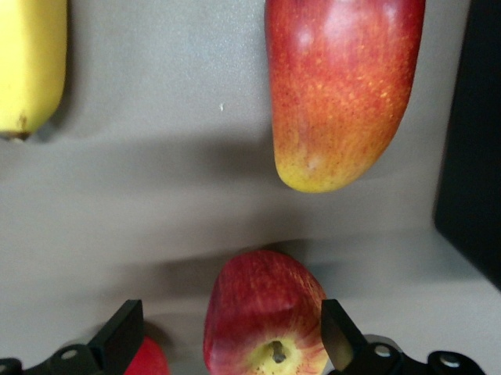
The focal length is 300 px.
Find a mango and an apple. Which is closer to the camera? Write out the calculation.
Mango: at (340, 89), depth ≈ 11.2 cm
Apple: at (267, 323), depth ≈ 13.9 cm
Depths: 11.2 < 13.9
Closer to the camera: mango
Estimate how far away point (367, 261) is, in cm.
19.8
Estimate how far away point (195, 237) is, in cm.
18.9
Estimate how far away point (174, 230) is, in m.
0.187
